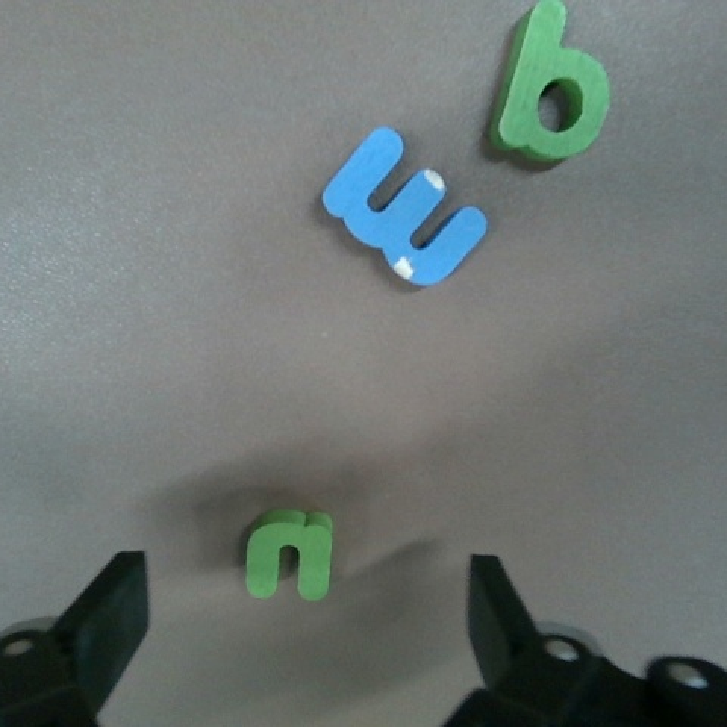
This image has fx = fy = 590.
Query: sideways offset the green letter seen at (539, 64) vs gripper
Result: 2.2 in to the right
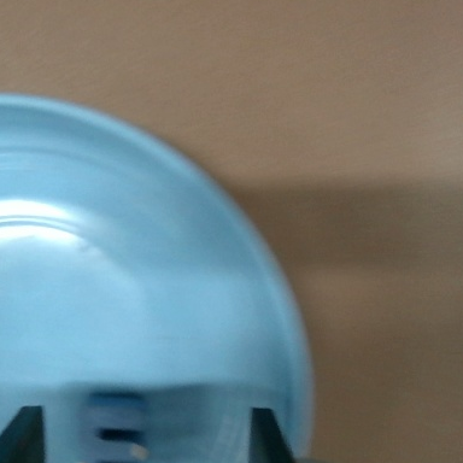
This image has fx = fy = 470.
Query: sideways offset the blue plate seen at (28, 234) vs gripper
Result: 1.7 in to the left
